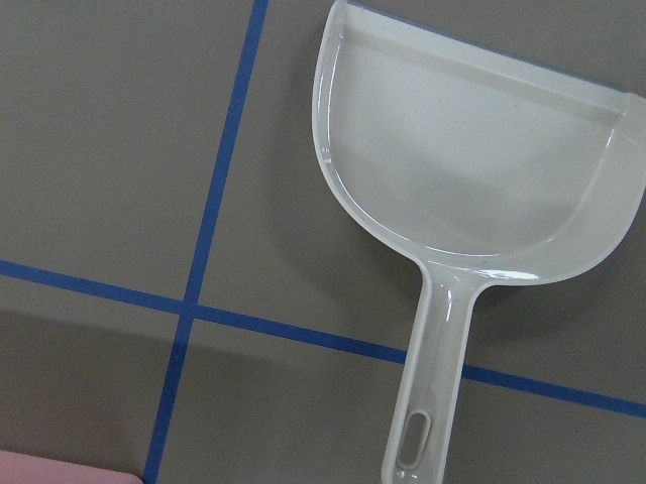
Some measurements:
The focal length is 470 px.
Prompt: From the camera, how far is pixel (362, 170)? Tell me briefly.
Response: About 337 millimetres from the camera.

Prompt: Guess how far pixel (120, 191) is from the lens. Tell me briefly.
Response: Around 329 millimetres.

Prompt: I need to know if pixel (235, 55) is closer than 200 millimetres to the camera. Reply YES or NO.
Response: NO

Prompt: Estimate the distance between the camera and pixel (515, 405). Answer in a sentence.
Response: The depth is 346 millimetres.

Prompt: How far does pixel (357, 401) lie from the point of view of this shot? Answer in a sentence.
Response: The depth is 339 millimetres.

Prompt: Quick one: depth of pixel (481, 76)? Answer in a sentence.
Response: Its depth is about 341 millimetres.

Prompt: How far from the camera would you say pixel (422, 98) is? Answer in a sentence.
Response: That's 339 millimetres.

